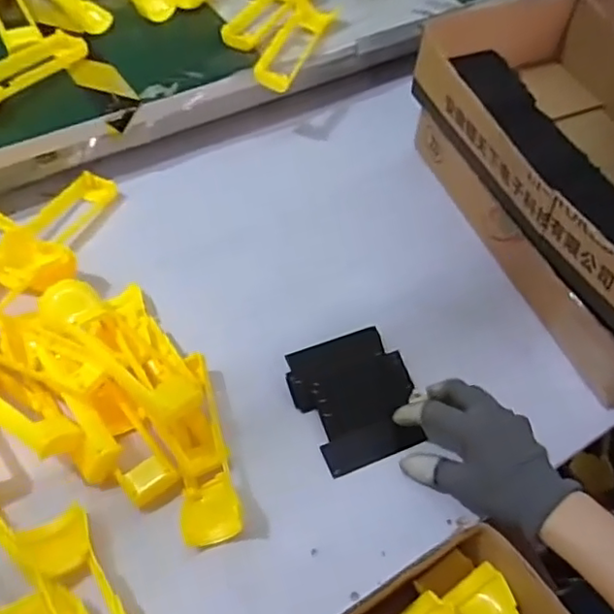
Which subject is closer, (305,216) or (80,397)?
(80,397)

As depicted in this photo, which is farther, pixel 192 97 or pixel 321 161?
pixel 321 161

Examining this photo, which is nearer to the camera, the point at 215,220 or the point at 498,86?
the point at 498,86

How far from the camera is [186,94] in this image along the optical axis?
0.710 m

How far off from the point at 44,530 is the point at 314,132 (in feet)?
1.844

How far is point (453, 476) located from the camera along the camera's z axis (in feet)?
1.498

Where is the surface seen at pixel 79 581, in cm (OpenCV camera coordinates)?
(-16.7, 20.4, 42.3)

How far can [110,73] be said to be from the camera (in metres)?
0.718

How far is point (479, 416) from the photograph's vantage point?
1.534 ft

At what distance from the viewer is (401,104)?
2.582 ft

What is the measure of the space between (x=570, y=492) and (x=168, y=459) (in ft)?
1.026

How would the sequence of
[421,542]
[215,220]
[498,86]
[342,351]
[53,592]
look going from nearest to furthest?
[53,592]
[421,542]
[342,351]
[498,86]
[215,220]

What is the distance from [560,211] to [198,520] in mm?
393

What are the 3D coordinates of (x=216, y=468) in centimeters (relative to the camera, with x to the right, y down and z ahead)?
(-7.2, 13.3, 46.9)

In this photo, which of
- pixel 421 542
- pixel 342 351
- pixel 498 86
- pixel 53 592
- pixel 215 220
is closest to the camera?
pixel 53 592

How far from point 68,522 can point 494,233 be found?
0.487 meters

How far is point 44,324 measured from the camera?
0.519 meters

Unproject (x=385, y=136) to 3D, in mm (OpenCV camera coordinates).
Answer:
(103, -215, 793)

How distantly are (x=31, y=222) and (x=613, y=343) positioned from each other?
22.12 inches

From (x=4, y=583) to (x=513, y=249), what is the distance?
1.762 ft

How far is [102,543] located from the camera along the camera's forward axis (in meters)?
0.448

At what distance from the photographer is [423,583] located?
0.441 metres

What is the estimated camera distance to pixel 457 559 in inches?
17.91
